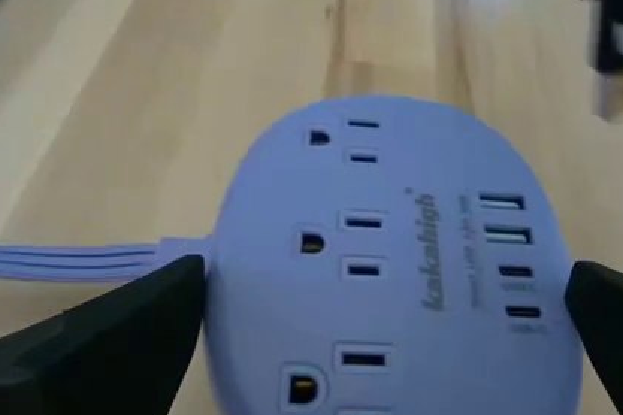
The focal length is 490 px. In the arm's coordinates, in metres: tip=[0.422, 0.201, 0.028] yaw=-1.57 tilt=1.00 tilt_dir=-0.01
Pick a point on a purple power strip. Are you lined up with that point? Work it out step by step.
Purple power strip: pixel (380, 275)
Where the gripper would land, going straight down: (392, 283)
Gap right in the image: about -0.003 m
Gap up in the image: about 0.002 m
Image right, in the arm's axes = (cos(yaw), sin(yaw)) = (cos(-1.57), sin(-1.57)) = (0.001, -1.000)
Image up, in the arm's axes = (-sin(yaw), cos(yaw)) = (1.000, 0.001)
Move = gap right * image right + gap up * image up = -0.003 * (0.001, -1.000) + 0.002 * (1.000, 0.001) = (0.002, 0.003) m
Goal = tip + move = (0.422, 0.201) + (0.002, 0.003) = (0.424, 0.204) m
Distance to move = sqrt(0.002^2 + 0.003^2) = 0.004 m
Lined up (within 0.02 m)? 0.004 < 0.02, so yes
